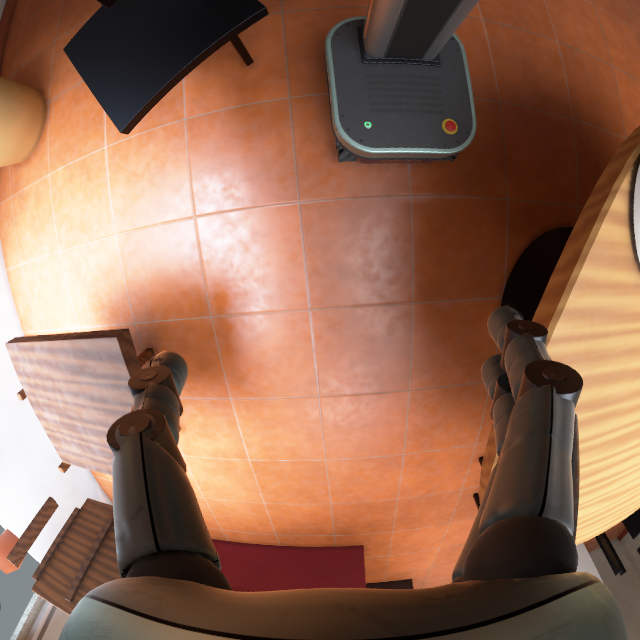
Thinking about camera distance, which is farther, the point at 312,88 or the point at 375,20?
the point at 312,88

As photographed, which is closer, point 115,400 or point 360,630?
point 360,630

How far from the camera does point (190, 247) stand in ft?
3.645

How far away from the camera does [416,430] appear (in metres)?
1.381

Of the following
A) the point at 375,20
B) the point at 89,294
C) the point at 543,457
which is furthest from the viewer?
the point at 89,294

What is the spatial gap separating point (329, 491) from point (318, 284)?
1.169 metres

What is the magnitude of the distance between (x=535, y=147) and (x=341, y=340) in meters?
1.138

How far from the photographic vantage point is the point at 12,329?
3.988 ft

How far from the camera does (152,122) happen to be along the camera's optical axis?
92.8cm

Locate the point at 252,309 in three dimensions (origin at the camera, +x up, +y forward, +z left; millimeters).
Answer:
(41, 1193, 263)

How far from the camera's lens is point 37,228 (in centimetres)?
107.8

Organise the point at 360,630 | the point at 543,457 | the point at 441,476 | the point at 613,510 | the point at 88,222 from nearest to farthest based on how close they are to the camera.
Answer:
1. the point at 360,630
2. the point at 543,457
3. the point at 613,510
4. the point at 88,222
5. the point at 441,476

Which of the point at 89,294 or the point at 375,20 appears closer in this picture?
the point at 375,20

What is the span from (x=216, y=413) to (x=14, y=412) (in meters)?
1.342

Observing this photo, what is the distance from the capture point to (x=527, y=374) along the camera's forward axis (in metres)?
0.067

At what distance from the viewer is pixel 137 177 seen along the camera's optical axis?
1.009 m

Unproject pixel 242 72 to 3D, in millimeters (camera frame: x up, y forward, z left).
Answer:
(904, 863, 283)

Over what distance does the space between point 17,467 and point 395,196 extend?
2.444 meters

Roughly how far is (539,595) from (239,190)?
3.841 ft

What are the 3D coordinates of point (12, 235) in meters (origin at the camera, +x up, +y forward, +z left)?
(0.473, 1.088, 1.721)

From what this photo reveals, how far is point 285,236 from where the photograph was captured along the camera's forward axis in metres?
1.088

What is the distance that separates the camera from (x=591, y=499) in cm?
56.9

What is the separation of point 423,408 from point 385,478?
501 mm
